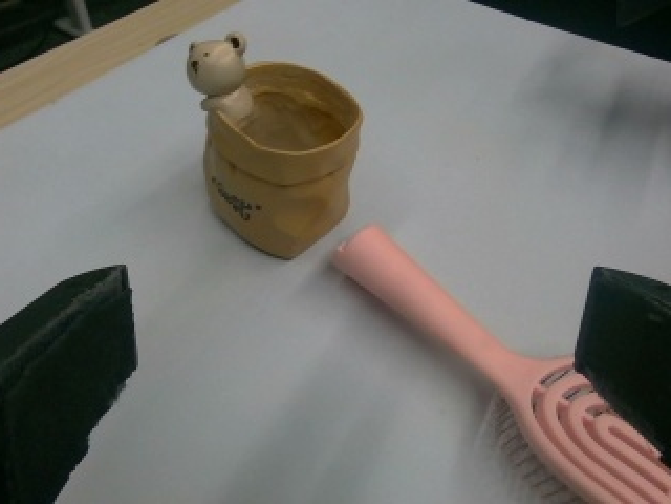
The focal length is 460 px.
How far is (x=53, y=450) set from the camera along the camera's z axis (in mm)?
62

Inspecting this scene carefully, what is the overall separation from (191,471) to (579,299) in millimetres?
227

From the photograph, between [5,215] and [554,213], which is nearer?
[5,215]

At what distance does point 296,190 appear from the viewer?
217 mm

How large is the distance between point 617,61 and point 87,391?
543mm

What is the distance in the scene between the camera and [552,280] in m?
0.276

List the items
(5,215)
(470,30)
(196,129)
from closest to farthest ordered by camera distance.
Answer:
(5,215), (196,129), (470,30)

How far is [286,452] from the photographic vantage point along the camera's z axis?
19.6cm

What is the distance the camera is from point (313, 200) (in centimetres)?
22.8

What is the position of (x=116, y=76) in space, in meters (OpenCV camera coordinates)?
(-0.175, -0.140, 0.354)

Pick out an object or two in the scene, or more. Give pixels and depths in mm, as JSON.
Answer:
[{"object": "hairbrush", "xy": [500, 355], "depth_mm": 211}, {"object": "pot", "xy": [284, 179], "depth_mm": 210}]

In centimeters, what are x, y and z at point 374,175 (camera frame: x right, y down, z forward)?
(2.6, -5.3, 31.5)

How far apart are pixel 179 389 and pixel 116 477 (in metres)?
0.042

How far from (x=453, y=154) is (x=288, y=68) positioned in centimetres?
15.1

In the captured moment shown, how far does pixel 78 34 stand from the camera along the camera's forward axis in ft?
5.479

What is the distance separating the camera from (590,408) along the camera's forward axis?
0.640 ft

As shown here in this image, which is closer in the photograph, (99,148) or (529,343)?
(529,343)

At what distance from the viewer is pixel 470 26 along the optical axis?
1.554 ft
